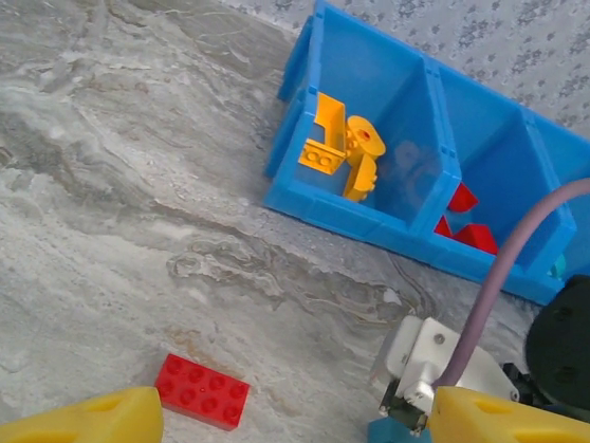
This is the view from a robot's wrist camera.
### Hey, is the blue bin located at (x=312, y=201) at most 5 inches away from the gripper's fingertips if you measure in a straight line? Answer yes or no.
No

### What displacement of the light blue brick located at (x=402, y=442), in camera-frame left/right, up/down and forward/back, would make it coincide with the red brick located at (x=202, y=390)?
Left: 5.8 inches, up: 1.9 inches and back: 1.1 inches

